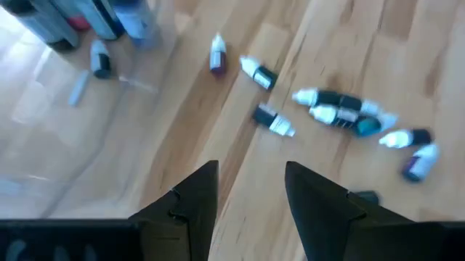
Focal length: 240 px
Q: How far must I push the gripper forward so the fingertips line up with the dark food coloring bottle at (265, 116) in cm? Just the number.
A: 14.6
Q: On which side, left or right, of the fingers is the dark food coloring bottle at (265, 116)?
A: right
